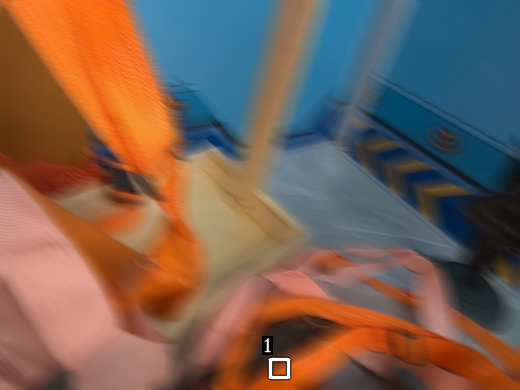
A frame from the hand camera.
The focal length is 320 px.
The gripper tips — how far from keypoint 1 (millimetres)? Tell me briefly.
Straight-line range from the fingertips to keypoint 1: 244 mm.
